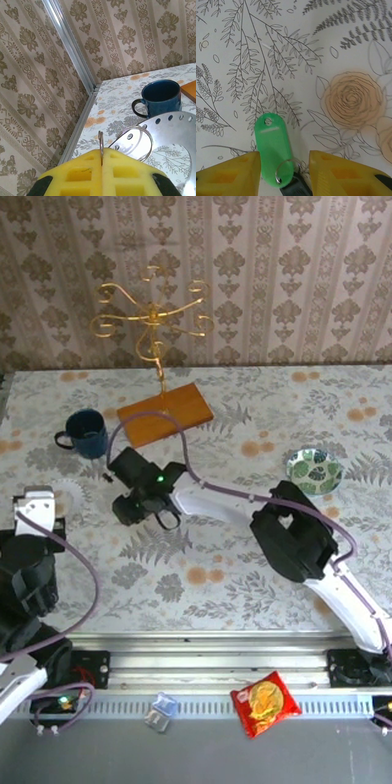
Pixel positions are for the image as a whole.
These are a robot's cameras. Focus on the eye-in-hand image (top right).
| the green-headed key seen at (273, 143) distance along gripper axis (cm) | 1.4 |
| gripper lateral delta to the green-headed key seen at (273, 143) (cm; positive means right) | -0.8 |
